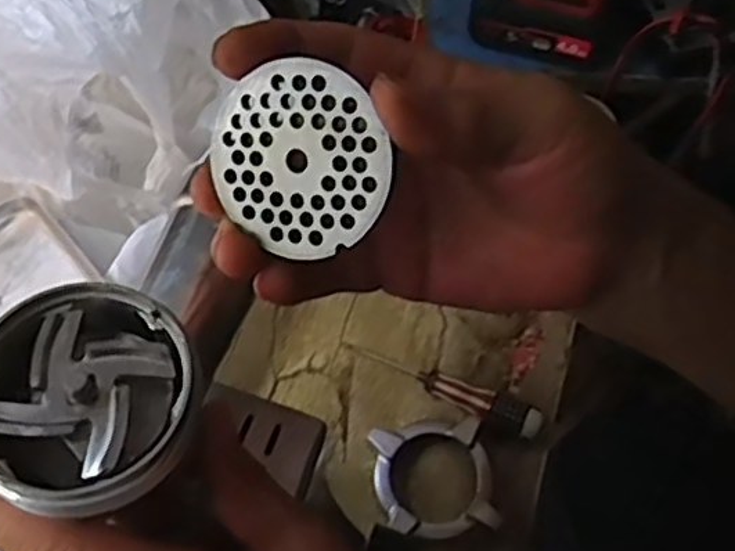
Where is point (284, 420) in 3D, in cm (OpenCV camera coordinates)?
(-3.6, 6.2, 35.1)

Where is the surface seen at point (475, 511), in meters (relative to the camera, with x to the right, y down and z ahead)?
(0.068, 0.150, 0.521)

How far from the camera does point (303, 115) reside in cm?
24.6

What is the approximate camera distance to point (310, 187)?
9.86 inches

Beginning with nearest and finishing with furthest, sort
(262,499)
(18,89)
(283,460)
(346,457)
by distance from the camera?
(262,499) < (283,460) < (18,89) < (346,457)

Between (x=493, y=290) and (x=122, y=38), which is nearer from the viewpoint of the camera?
(x=493, y=290)

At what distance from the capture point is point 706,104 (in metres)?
0.74

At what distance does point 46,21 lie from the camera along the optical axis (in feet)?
1.66

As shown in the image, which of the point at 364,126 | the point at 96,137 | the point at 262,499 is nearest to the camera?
the point at 364,126

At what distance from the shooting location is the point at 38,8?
0.51 metres

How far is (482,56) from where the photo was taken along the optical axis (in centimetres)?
75.1

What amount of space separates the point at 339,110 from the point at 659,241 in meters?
0.14

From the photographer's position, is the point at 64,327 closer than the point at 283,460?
Yes

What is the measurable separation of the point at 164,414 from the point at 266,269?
0.06 metres

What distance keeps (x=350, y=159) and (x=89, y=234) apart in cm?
43.9

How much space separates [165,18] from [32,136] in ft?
0.41

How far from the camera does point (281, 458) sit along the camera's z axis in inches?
13.42

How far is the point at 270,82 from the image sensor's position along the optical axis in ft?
0.81

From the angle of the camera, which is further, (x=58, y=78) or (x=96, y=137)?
(x=96, y=137)

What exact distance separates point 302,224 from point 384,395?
33.4 cm

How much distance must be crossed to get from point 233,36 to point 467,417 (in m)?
0.37

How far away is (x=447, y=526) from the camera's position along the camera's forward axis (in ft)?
1.70

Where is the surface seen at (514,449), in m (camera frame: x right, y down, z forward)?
(0.100, 0.119, 0.563)
